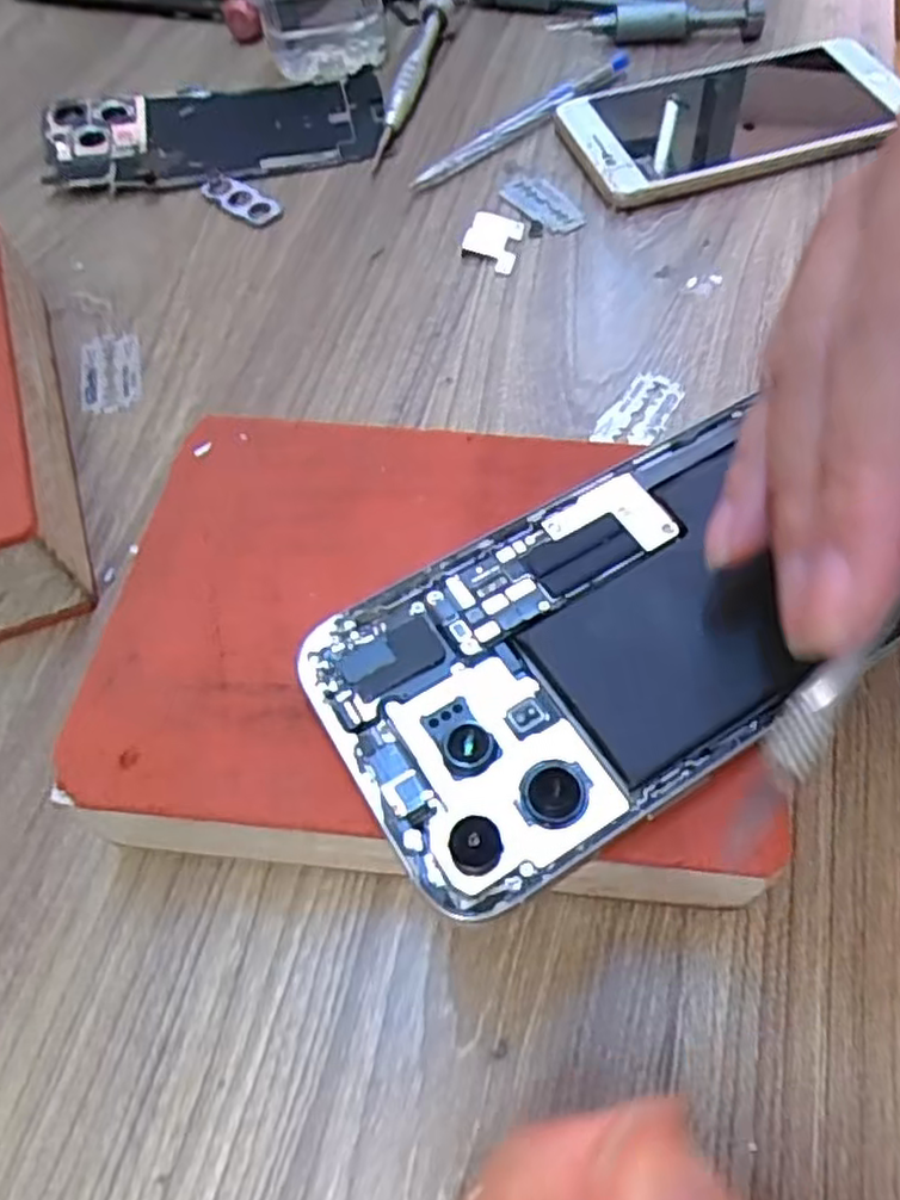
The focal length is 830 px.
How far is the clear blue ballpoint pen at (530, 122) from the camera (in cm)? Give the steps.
Edges: (410, 189), (629, 58)
Real size parallel to the image plane ~ 11.8 cm
Size in pixels = sqrt((629 - 410)**2 + (189 - 58)**2) = 255 px
Depth = focal length * real size / size in pixels = 830 * 11.8 / 255 = 38.4 cm
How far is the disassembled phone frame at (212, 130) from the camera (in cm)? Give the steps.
Edges: (44, 152), (383, 117)
Real size parallel to the image plane ~ 16.2 cm
Size in pixels = sqrt((383 - 44)**2 + (152 - 117)**2) = 341 px
Depth = focal length * real size / size in pixels = 830 * 16.2 / 341 = 39.4 cm
